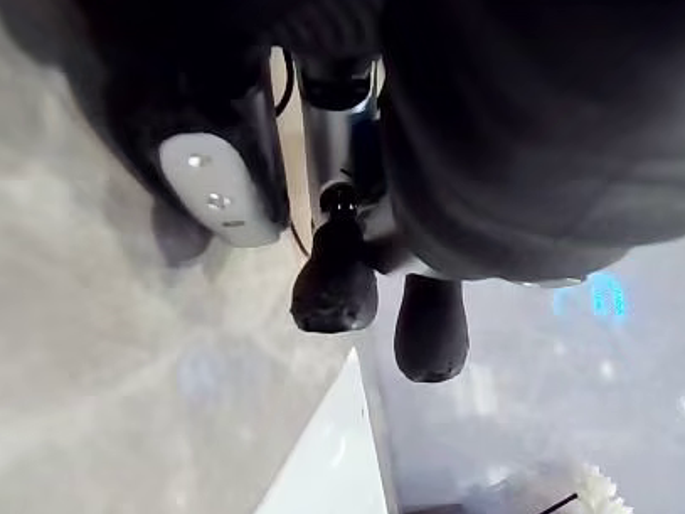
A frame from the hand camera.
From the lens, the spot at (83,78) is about 93 millimeters away.
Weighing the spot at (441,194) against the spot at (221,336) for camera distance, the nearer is the spot at (441,194).
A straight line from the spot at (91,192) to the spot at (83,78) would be 19 millimeters long.
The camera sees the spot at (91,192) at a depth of 95 millimeters.
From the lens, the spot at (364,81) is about 102 millimeters away.
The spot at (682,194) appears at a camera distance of 61 millimeters.
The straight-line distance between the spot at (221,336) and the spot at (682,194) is 106 millimeters.
